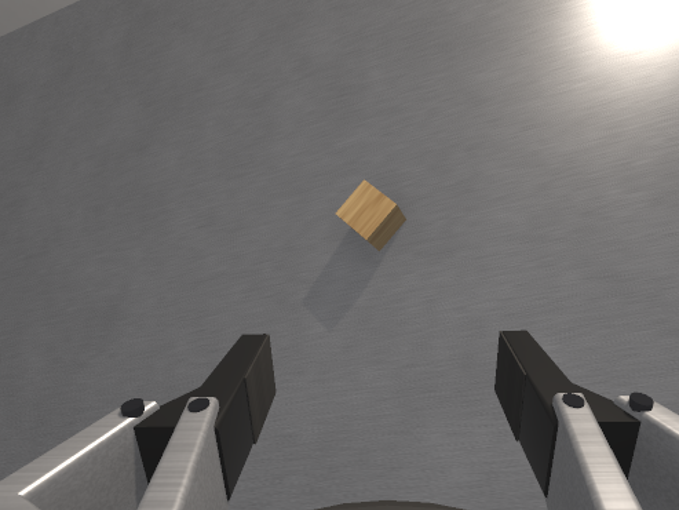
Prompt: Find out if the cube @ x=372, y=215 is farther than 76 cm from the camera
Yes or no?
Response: no

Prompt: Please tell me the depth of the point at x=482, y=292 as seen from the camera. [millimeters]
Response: 300 mm

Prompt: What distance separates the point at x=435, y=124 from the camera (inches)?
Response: 13.8 in

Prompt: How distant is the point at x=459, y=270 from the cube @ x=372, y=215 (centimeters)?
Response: 8.3 cm

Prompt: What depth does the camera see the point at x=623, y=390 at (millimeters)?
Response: 250 mm

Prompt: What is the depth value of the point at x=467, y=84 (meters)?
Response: 0.348 m

